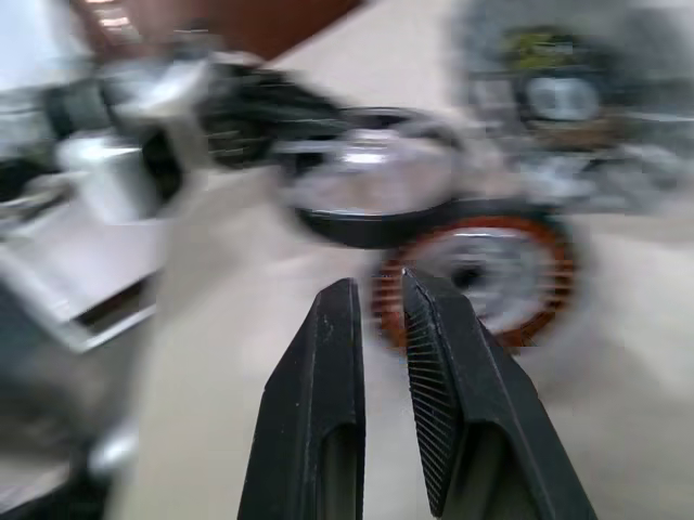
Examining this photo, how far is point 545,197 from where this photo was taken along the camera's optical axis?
0.164 meters

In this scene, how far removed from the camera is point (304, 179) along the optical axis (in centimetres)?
18.5

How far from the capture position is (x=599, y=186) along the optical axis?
14.7cm

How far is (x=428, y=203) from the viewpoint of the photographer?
6.68 inches

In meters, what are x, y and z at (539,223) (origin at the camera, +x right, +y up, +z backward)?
(0.080, 0.015, -0.171)

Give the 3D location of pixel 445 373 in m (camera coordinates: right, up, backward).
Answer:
(0.016, -0.017, -0.065)

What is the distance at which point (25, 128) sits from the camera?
23.4 centimetres

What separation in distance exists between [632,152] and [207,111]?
0.184 metres

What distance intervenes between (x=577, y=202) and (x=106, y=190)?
0.210 meters

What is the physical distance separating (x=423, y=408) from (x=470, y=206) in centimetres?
12.4

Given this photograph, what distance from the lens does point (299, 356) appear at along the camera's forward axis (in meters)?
0.070

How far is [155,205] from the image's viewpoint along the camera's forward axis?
225 millimetres

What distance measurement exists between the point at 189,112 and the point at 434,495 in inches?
8.12

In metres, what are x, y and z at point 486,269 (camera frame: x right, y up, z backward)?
(0.059, -0.003, -0.174)

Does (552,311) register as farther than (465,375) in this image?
Yes

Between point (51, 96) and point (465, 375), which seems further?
point (51, 96)

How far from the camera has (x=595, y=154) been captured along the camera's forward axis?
0.464 ft

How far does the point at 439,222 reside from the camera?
0.179 meters

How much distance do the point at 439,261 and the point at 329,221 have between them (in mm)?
50

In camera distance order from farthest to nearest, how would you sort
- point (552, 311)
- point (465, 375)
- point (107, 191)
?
1. point (107, 191)
2. point (552, 311)
3. point (465, 375)

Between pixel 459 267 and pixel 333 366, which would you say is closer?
pixel 333 366

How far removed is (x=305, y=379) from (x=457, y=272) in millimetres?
126

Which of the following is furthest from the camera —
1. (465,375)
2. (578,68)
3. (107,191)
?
(107,191)
